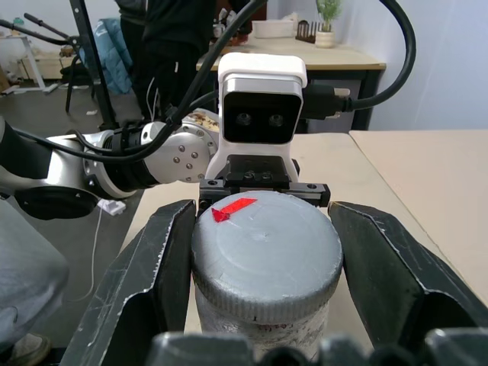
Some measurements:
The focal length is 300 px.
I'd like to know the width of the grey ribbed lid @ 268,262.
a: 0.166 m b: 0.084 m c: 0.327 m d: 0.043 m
d
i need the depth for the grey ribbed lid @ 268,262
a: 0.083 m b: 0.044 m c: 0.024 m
a
